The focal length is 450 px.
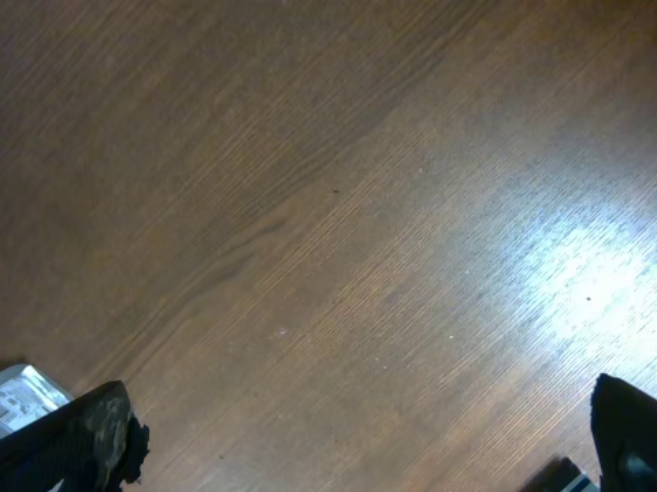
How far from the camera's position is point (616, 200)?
1.124 ft

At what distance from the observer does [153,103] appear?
323 mm

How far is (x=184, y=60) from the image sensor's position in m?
0.319

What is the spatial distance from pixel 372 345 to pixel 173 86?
0.247 meters

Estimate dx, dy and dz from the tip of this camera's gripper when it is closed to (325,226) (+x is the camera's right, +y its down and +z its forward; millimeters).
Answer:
(-6, -50, 246)

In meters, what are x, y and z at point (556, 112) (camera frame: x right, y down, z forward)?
(0.174, -0.102, 0.331)

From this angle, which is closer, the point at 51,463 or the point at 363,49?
the point at 51,463

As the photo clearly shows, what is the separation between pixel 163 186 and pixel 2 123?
0.120m

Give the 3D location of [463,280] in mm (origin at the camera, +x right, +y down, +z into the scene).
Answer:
(108, 28, 350)

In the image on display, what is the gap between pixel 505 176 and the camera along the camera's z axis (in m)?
0.338

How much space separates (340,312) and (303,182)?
105 millimetres

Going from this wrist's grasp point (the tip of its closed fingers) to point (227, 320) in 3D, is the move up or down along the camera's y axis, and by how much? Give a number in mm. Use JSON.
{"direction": "down", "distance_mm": 24}

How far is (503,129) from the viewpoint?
1.090 feet

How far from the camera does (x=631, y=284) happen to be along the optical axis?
0.354 meters

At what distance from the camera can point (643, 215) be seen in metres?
0.345

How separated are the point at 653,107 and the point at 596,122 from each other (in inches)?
1.85

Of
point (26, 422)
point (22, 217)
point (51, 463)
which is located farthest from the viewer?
point (22, 217)

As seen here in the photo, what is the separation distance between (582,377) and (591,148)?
0.191 meters

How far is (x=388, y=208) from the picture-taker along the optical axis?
1.114 feet

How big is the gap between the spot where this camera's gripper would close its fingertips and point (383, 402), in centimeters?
29.0

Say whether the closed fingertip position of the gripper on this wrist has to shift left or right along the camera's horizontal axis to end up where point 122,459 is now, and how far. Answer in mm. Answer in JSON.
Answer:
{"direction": "left", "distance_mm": 44}

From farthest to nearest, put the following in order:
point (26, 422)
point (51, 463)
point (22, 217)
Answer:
point (22, 217)
point (26, 422)
point (51, 463)

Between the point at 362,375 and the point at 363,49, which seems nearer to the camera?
the point at 363,49

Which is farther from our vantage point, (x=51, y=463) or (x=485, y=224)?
(x=485, y=224)

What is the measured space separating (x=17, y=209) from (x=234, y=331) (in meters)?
0.183

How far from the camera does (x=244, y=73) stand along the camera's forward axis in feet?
1.054

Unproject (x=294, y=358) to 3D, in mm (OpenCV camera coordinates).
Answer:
(-26, 90, 357)
